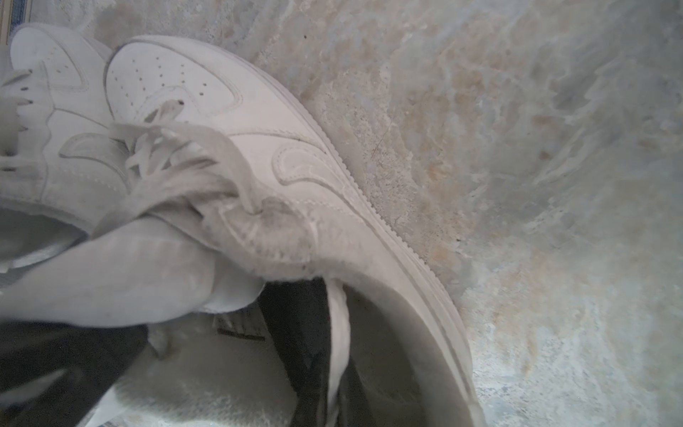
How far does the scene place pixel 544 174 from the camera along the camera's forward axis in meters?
0.133

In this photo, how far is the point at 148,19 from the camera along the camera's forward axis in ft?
0.686

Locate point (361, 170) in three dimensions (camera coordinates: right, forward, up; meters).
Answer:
(0.021, 0.165, 0.035)

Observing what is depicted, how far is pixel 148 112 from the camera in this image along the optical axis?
13.1cm

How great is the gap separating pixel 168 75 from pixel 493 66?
0.595 ft

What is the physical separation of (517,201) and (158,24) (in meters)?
0.305

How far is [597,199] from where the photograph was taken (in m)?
0.128

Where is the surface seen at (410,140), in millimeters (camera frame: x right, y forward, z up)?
(51, 153, 51)

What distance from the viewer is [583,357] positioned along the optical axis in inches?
5.40

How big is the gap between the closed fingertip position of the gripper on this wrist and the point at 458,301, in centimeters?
10.2

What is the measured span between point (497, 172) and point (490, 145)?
0.016m

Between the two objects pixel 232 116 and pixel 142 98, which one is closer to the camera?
pixel 232 116

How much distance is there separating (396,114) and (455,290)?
11.3 centimetres

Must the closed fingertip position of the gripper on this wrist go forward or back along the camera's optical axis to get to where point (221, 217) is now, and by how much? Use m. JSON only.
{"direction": "back", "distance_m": 0.021}

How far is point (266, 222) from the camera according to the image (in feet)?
0.257

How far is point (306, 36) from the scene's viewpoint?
166 millimetres

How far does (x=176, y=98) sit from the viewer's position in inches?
4.93

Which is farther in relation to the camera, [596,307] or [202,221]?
[596,307]

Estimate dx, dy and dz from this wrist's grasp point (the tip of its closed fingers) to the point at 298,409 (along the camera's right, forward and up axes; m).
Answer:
(-0.010, -0.029, 0.004)

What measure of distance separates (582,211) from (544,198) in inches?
0.72

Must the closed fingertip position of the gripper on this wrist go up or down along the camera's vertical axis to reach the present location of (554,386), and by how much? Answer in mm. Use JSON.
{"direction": "down", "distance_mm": 39}

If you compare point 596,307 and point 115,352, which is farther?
point 596,307

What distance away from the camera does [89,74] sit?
15.4cm

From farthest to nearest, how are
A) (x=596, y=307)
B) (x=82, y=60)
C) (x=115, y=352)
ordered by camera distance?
(x=82, y=60) → (x=596, y=307) → (x=115, y=352)

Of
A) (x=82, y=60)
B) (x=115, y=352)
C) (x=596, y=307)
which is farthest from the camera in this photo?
(x=82, y=60)

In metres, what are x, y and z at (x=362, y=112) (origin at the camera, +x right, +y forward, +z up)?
(0.021, 0.161, 0.071)

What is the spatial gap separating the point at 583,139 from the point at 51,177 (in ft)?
0.883
